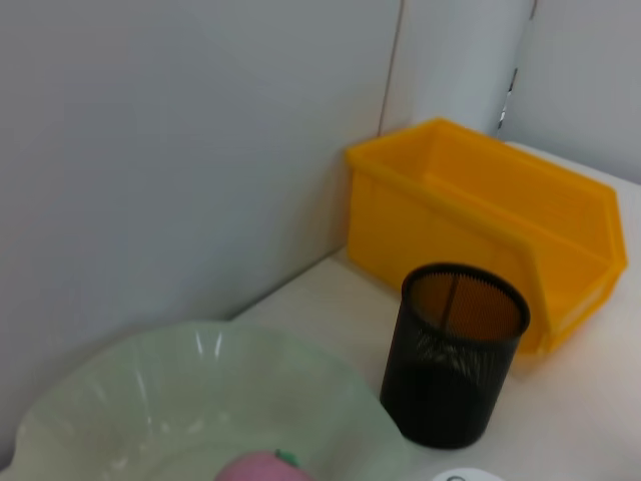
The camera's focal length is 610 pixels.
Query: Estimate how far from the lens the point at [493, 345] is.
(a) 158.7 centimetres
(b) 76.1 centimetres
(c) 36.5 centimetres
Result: (c)
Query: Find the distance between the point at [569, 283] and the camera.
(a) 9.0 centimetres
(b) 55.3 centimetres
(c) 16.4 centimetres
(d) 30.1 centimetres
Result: (b)
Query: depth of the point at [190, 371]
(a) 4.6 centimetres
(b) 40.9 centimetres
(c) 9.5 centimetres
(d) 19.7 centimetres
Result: (b)
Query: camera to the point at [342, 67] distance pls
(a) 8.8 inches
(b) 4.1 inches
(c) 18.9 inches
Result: (c)
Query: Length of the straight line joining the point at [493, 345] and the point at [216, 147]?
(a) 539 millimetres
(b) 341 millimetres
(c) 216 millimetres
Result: (c)
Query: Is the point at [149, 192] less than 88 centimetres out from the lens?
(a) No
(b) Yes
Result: (b)
